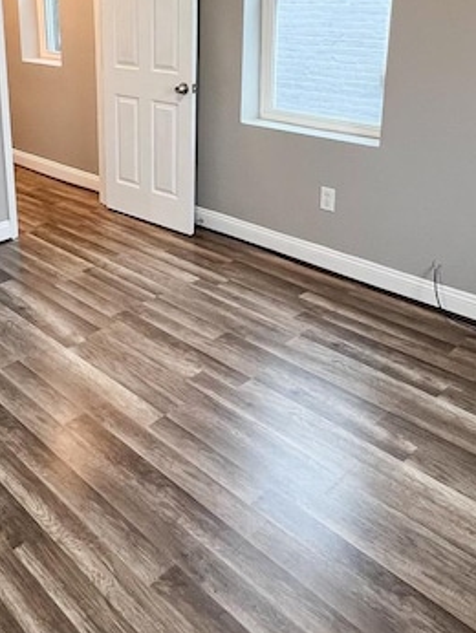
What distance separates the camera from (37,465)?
6.90 feet

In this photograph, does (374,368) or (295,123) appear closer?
(374,368)

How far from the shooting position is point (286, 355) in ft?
9.06

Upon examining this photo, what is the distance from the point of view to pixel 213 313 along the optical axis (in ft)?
9.91

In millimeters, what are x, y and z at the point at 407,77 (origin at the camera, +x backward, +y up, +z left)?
(-2812, 1124, -780)

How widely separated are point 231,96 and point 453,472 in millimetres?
2215

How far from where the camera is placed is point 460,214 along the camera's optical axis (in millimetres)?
2941

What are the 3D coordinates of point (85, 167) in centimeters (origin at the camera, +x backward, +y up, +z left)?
(-453, 117, 120)

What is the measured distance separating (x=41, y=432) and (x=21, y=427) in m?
0.08

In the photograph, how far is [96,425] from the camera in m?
2.29

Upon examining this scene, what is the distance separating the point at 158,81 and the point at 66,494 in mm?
2475

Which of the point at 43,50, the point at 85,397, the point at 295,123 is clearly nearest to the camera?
the point at 85,397

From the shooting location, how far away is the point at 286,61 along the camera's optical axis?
10.8 ft

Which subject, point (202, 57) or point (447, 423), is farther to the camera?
point (202, 57)

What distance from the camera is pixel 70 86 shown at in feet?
14.2

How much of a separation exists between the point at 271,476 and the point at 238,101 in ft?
7.02

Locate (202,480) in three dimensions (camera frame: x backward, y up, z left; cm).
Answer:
(-212, -48, 14)

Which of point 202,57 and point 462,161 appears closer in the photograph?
point 462,161

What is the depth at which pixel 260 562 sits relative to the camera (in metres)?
1.90

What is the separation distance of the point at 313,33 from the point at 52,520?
260 centimetres

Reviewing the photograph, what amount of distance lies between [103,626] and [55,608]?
0.43 feet

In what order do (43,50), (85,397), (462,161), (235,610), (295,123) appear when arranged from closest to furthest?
1. (235,610)
2. (85,397)
3. (462,161)
4. (295,123)
5. (43,50)

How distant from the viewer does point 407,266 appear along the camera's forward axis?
10.5 ft
